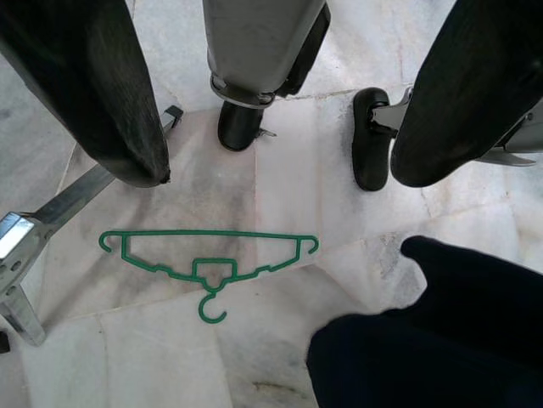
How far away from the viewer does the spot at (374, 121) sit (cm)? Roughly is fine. 60 cm
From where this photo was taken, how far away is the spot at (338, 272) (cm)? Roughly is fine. 63 cm
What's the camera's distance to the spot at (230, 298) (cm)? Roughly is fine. 59 cm
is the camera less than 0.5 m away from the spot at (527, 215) nope
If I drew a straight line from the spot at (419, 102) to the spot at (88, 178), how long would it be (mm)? 386 mm
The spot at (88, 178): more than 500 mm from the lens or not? nope
